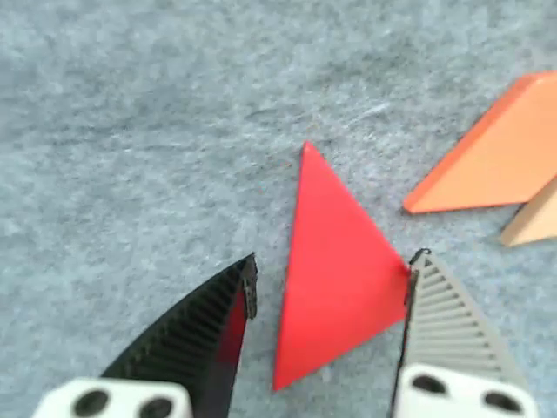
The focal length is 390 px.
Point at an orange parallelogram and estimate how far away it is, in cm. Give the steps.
Position in the image: (505, 152)
Edges: (469, 130), (536, 193)
Apparent span = √((536 − 469)² + (193 − 130)²) = 92 px
True span ≈ 2.6 cm
Distance = focal length × true span / apparent span = 390 × 2.6 / 92 = 11.0 cm
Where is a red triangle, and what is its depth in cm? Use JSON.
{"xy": [335, 271], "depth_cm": 12.6}
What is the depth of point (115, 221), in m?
0.133
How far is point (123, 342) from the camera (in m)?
0.154
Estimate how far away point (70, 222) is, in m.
0.134
